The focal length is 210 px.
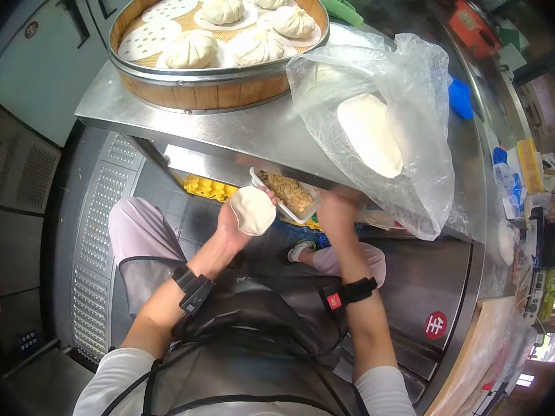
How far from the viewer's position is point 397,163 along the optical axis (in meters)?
0.255

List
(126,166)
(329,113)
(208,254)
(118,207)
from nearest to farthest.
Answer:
(329,113) < (208,254) < (118,207) < (126,166)

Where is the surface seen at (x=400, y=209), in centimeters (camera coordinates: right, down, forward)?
(16.5, 0.2, 25.2)

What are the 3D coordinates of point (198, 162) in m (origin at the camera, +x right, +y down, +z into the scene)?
(-0.205, -0.118, 0.521)

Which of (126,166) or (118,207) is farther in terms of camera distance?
(126,166)

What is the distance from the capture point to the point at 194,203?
919 millimetres

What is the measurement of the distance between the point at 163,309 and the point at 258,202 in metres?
0.281

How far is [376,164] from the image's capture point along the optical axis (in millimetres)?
248

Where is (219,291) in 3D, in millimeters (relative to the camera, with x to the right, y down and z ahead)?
(-135, 196, 456)

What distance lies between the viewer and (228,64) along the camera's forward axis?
185 millimetres

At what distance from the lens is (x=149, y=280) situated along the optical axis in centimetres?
37.7

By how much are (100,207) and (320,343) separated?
1102 mm

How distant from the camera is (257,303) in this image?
41.0 centimetres

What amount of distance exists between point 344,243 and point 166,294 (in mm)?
318

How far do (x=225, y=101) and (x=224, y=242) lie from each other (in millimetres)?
254

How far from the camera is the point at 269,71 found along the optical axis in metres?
0.165

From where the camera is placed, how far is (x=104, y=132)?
0.822m

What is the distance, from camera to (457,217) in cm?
28.7

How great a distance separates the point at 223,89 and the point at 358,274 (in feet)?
1.115

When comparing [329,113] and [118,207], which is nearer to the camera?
[329,113]

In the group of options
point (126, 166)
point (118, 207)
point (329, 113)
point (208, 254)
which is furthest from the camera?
point (126, 166)

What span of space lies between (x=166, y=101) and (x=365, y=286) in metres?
0.395
